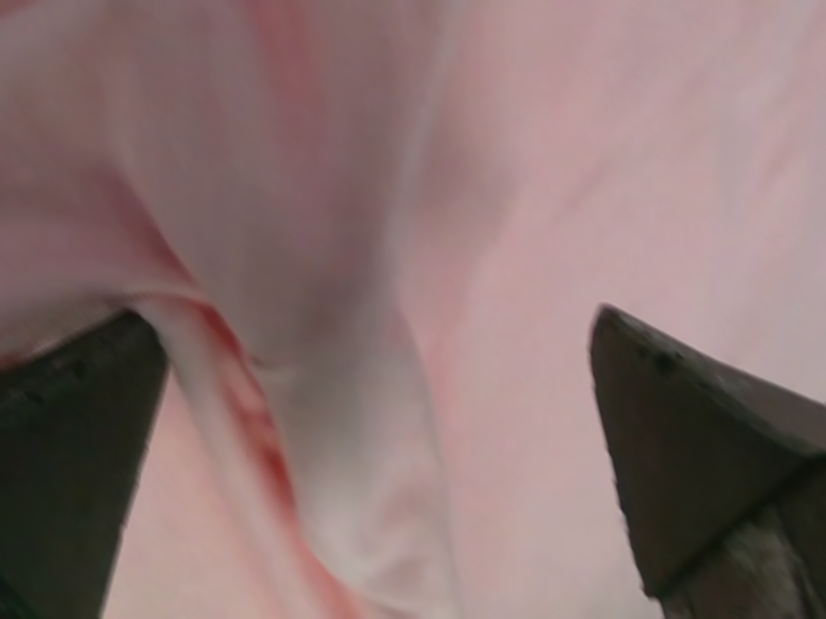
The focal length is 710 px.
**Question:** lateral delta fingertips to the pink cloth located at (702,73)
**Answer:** right 8.7 cm

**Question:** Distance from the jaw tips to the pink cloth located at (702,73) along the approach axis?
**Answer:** 7.0 cm

